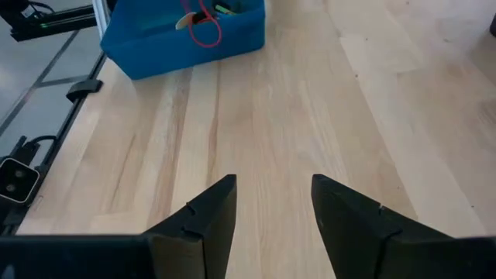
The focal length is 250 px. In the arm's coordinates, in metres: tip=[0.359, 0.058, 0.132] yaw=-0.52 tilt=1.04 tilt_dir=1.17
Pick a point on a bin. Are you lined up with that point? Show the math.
Bin: pixel (155, 46)
Spot straight below the gripper: (294, 259)
Gap right in the picture ≈ -0.166 m
Gap up in the picture ≈ 0.283 m
Picture right, in the arm's axes = (cos(yaw), sin(yaw)) = (cos(-0.52), sin(-0.52)) = (0.868, -0.497)
Picture up, in the arm's axes = (-sin(yaw), cos(yaw)) = (0.497, 0.868)
Move = gap right × picture right + gap up × picture up = -0.166 × (0.868, -0.497) + 0.283 × (0.497, 0.868) = (-0.003, 0.328) m
Target = tip + move = (0.359, 0.058) + (-0.003, 0.328) = (0.356, 0.386) m
Length of the move = √((-0.003)² + 0.328²) = 0.328 m
Lined up (within 0.02 m)? 0.328 ≥ 0.02, so no
